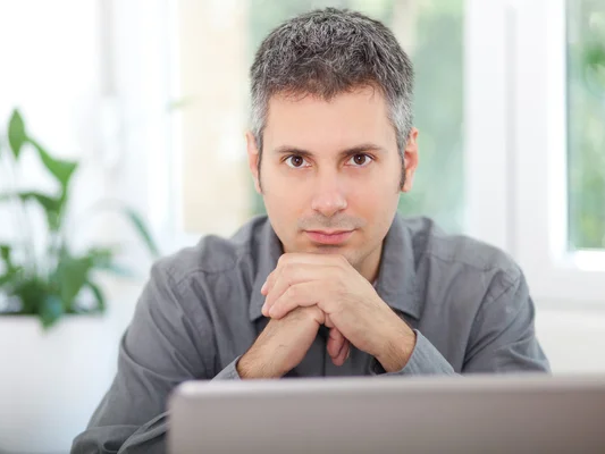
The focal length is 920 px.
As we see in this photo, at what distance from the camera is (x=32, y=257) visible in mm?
2249

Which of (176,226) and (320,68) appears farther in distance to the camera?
(176,226)

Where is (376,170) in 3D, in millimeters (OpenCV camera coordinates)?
(114, -87, 1415)

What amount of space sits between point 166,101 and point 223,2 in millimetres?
329

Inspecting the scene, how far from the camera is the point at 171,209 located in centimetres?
270

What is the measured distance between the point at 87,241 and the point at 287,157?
1333mm

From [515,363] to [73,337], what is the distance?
1.09 m

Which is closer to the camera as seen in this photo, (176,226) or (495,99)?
(495,99)

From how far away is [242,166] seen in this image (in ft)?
8.79

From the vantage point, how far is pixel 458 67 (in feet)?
7.57

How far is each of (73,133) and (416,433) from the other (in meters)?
2.10

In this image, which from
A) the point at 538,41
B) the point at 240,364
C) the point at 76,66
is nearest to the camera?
the point at 240,364

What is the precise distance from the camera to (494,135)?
6.87 feet

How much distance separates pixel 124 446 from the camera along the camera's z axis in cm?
129

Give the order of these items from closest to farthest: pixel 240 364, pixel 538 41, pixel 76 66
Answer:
pixel 240 364, pixel 538 41, pixel 76 66

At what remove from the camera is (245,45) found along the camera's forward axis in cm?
264

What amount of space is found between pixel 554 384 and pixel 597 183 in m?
1.58

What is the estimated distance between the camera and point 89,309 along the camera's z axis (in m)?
2.24

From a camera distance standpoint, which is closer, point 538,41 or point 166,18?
point 538,41

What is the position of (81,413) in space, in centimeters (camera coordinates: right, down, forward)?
(-51, 43, 213)

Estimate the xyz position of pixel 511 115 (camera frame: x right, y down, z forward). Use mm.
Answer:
(474, -254, 2089)

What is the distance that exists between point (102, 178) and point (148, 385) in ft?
4.30

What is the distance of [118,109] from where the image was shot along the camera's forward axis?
8.50 ft
